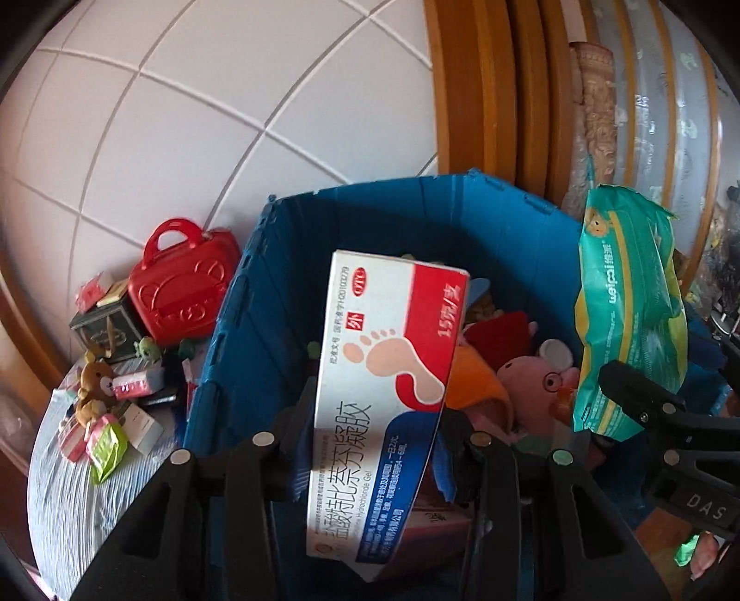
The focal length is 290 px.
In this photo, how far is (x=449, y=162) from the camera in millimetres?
630

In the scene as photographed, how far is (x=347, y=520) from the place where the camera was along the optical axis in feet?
0.301

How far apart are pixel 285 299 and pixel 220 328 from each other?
0.167 m

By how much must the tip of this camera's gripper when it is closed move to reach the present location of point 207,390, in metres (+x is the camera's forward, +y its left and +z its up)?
(0.004, 0.089, -0.008)

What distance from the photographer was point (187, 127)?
0.472 m

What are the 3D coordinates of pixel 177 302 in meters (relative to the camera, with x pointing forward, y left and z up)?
(0.543, 0.438, 0.022)

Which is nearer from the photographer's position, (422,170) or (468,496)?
(468,496)

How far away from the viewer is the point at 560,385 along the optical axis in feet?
0.799

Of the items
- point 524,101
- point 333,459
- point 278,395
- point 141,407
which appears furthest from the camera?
point 524,101

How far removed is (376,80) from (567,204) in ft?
2.464

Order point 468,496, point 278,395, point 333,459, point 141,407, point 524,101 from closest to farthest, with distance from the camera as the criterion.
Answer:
point 468,496
point 333,459
point 278,395
point 141,407
point 524,101

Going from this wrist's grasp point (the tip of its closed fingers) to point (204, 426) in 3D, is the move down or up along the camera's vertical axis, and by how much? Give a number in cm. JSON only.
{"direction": "down", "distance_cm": 2.3}

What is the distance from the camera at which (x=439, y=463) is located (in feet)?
0.263

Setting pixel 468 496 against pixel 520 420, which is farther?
pixel 520 420

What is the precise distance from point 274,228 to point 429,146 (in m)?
0.564

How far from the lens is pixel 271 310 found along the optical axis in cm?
27.5

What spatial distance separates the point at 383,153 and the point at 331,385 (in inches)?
29.16

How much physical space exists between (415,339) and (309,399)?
45mm

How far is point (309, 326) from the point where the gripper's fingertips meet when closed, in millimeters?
314

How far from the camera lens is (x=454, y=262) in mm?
604

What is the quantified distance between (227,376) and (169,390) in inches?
18.55

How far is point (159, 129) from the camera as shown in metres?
0.439

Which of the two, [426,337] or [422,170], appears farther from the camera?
[422,170]

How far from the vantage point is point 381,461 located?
0.088 m

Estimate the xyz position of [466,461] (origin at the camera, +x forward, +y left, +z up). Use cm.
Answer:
(7.3, -2.9, -4.5)

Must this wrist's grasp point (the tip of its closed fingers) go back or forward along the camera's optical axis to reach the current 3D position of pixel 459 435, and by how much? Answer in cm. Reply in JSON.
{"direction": "back", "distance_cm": 4.8}

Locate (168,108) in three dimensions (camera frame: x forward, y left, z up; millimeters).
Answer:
(418, 486, 493)
